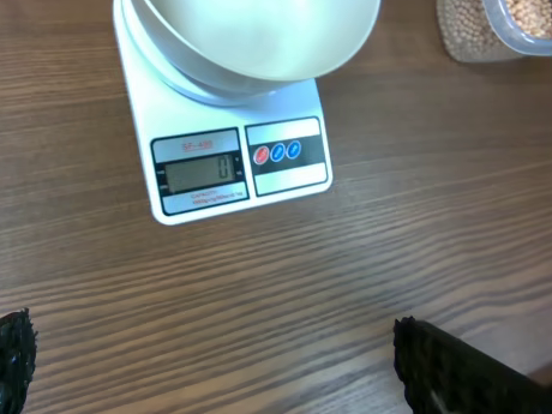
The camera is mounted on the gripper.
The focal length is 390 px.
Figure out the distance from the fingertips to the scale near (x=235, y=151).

0.21 m.

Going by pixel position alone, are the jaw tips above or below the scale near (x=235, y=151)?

Below.

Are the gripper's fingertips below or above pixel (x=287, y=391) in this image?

Above.

